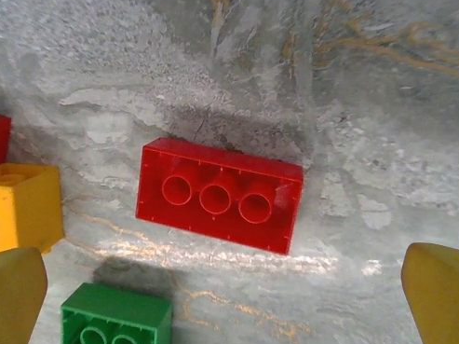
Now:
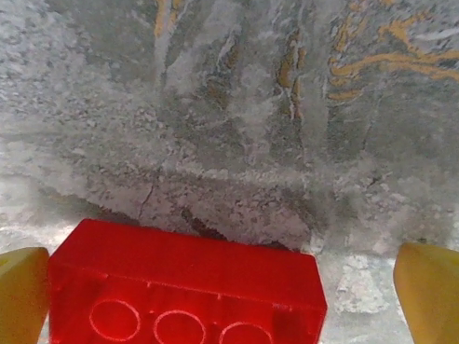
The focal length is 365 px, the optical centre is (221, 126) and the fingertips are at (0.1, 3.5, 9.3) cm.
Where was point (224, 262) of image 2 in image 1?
[245, 158]
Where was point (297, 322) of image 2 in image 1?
[285, 194]
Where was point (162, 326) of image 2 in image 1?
[204, 196]
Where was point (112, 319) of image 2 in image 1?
[175, 190]
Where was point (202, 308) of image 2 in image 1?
[229, 184]
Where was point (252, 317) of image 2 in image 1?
[259, 189]
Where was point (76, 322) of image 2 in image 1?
[154, 191]
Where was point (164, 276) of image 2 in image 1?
[208, 158]
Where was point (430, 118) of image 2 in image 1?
[375, 79]
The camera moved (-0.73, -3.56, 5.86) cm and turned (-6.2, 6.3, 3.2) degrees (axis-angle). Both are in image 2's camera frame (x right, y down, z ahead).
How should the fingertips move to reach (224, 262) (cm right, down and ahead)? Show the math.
In image 1: (245, 158)
Lens distortion: small
Corrected for the turn = (245, 158) rotated by (6.2, -6.3, -3.2) degrees = (205, 118)
Shift in y = 118 - 262 = -144 px
Pixels from centre = 118 - 126 = -8 px
Depth = (focal length * move down - pixels from centre * move ahead) / shift = (365 * (-3.56) - (-8) * 5.86) / (-144) = (-1299.4 - (-46.88)) / (-144) = -1252.52 / (-144) = 8.7 cm
Right of the camera = (x - centre x) * depth / focal length = (224 - 221) * 8.7 / 365 = 0.1 cm
Down from the camera = (y - centre y) * depth / focal length = (262 - 126) * 8.7 / 365 = 3.2 cm
Offset = (right, down, depth) - fingertips = (0.1, 3.2, 8.7) - (0.1, 3.5, 9.3) = (0.0, -0.3, -0.6) cm
Between the fingers? yes
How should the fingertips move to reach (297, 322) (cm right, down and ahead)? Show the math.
In image 1: (285, 194)
Lens distortion: small
Corrected for the turn = (285, 194) rotated by (6.2, -6.3, -3.2) degrees = (246, 151)
Shift in y = 151 - 322 = -171 px
Pixels from centre = 151 - 126 = 25 px
Depth = (focal length * move down - pixels from centre * move ahead) / shift = (365 * (-3.56) - 25 * 5.86) / (-171) = (-1299.4 - 146.5) / (-171) = -1445.9 / (-171) = 8.5 cm
Right of the camera = (x - centre x) * depth / focal length = (297 - 221) * 8.5 / 365 = 1.8 cm
Down from the camera = (y - centre y) * depth / focal length = (322 - 126) * 8.5 / 365 = 4.6 cm
Offset = (right, down, depth) - fingertips = (1.8, 4.6, 8.5) - (0.1, 3.5, 9.3) = (1.7, 1.1, -0.8) cm
Between the fingers? yes
